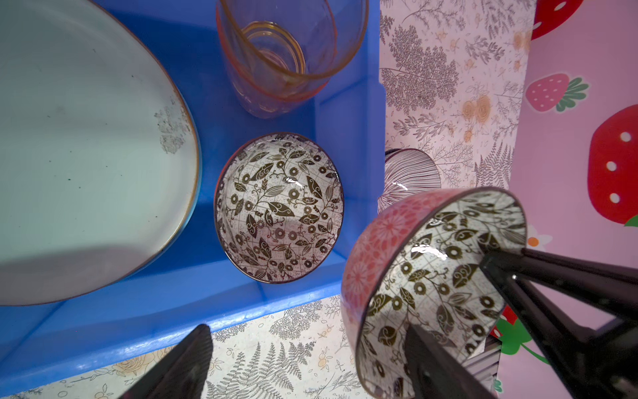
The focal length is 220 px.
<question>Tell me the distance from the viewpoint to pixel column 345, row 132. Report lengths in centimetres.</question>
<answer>21.9</answer>
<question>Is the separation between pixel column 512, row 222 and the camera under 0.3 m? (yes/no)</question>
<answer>yes</answer>
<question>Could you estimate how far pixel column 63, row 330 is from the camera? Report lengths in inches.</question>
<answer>5.8</answer>
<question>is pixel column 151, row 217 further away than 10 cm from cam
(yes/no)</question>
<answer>yes</answer>
